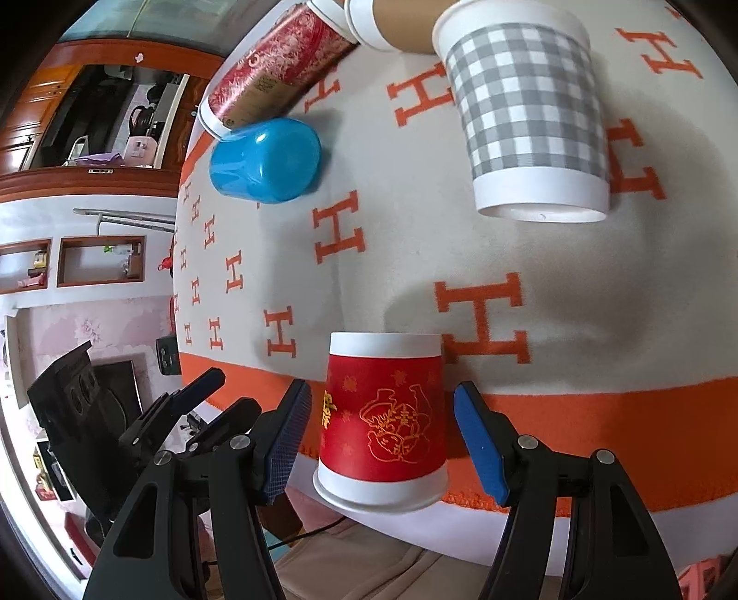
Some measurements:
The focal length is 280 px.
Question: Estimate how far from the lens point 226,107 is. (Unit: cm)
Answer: 18.1 cm

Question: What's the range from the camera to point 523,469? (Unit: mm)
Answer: 68 mm

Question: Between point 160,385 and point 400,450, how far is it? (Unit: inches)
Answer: 77.6 in

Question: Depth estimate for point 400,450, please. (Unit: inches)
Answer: 4.3 in

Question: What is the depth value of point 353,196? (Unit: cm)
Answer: 18.1 cm

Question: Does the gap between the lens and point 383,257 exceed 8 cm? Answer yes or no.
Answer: yes

